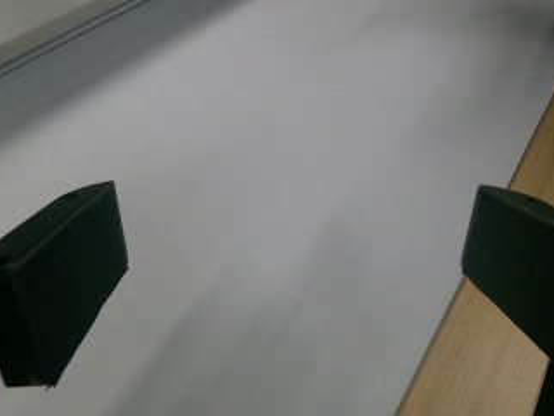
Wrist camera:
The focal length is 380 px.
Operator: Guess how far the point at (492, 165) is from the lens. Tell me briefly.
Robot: The range from the camera to the point at (492, 165) is 18.9cm.
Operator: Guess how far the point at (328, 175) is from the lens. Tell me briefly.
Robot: The range from the camera to the point at (328, 175) is 17.5cm.
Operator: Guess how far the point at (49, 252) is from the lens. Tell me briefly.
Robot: The range from the camera to the point at (49, 252) is 7.2cm.
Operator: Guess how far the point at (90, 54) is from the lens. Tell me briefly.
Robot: The range from the camera to the point at (90, 54) is 20.9cm.
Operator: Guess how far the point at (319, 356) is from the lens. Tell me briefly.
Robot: The range from the camera to the point at (319, 356) is 12.9cm.
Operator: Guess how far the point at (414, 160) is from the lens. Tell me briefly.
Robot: The range from the camera to the point at (414, 160) is 18.6cm.
